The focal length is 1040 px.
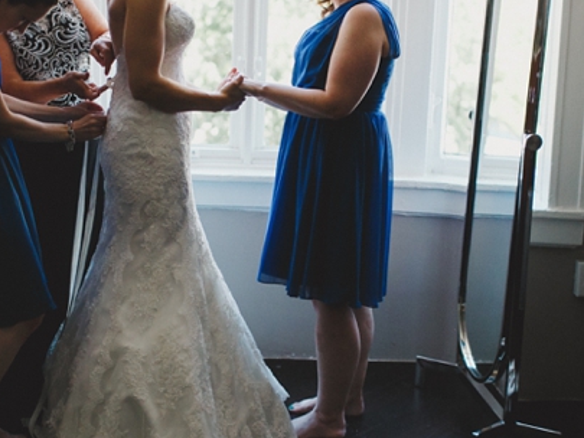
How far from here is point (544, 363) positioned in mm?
3454

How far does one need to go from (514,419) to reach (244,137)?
131 cm

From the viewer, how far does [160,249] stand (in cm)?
270

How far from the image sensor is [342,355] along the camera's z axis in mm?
2980

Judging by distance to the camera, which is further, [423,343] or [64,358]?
[423,343]

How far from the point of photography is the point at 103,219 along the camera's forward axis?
9.38 feet

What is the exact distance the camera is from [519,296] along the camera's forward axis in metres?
2.79

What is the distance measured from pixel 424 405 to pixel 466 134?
912mm

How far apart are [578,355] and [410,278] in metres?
0.59

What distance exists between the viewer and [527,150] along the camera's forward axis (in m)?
2.68

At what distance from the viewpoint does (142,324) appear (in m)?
2.66

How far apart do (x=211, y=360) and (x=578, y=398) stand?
4.47 feet

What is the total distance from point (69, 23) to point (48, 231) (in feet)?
1.94

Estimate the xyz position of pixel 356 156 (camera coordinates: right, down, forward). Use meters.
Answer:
(0.18, -0.17, 2.86)

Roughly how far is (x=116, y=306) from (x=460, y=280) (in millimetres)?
1109

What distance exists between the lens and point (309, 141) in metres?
2.90

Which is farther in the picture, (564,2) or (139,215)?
(564,2)

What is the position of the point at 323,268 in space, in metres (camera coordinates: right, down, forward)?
(0.09, 0.14, 2.91)

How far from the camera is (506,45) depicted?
2979 mm

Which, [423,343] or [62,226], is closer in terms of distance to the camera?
[62,226]

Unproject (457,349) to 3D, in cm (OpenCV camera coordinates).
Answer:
(51, 40, 330)
